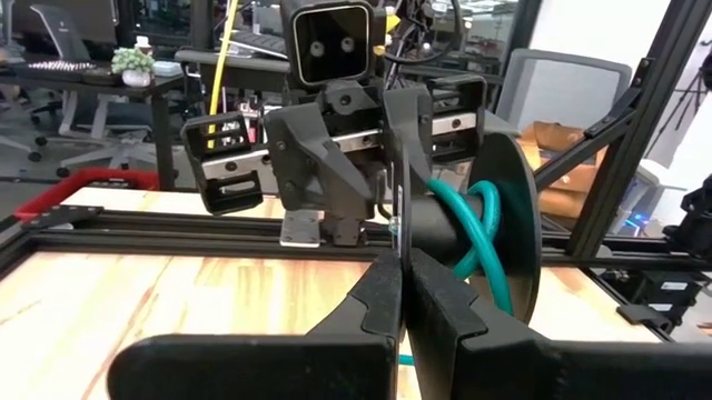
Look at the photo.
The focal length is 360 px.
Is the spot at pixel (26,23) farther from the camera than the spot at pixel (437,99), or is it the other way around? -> the spot at pixel (26,23)
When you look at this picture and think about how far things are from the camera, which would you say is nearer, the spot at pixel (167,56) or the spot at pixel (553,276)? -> the spot at pixel (553,276)
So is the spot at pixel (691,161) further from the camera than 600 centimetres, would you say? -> no
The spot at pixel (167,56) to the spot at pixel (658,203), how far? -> 226.1 centimetres
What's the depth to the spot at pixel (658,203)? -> 118.6 centimetres
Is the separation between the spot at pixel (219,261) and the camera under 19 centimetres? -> no
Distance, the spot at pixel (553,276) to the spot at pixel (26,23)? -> 336.1 centimetres
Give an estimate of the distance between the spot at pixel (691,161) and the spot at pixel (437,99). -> 308.4 centimetres
